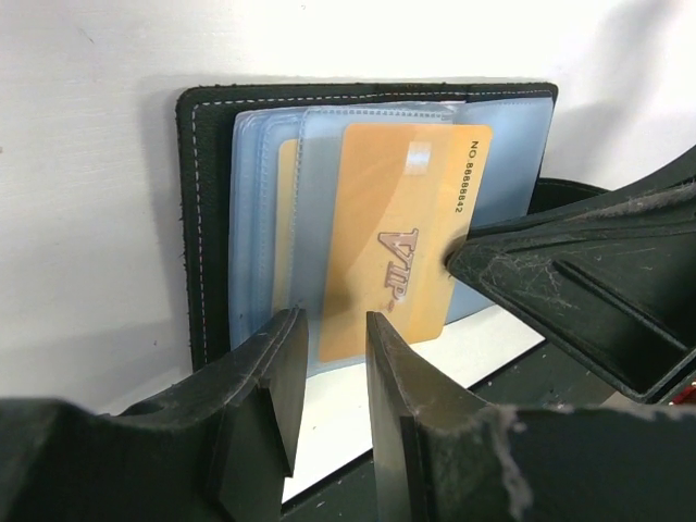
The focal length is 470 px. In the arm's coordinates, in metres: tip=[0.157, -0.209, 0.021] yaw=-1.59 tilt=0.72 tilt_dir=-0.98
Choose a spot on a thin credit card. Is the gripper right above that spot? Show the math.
Thin credit card: at (413, 163)
Where the gripper would land: (321, 309)
Error right in the image ≈ 0.029 m
Error up in the image ≈ 0.046 m
Image right, in the arm's axes = (cos(yaw), sin(yaw)) = (cos(-1.59), sin(-1.59)) = (-0.019, -1.000)
Image up, in the arm's axes = (-sin(yaw), cos(yaw)) = (1.000, -0.019)
Move = error right · image right + error up · image up = 0.029 · (-0.019, -1.000) + 0.046 · (1.000, -0.019) = (0.045, -0.030) m
Goal = tip + move = (0.157, -0.209) + (0.045, -0.030) = (0.202, -0.239) m
Distance to move = √(0.045² + (-0.030)²) = 0.054 m
Lined up (within 0.02 m)? 0.054 ≥ 0.02, so no
